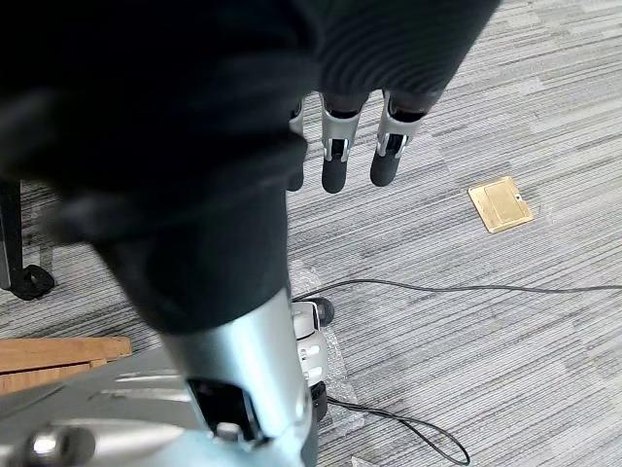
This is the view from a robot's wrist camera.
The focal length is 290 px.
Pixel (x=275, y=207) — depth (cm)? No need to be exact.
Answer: 9 centimeters
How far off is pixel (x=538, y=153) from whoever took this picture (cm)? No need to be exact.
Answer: 76 centimeters
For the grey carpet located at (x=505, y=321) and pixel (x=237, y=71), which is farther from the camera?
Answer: the grey carpet located at (x=505, y=321)
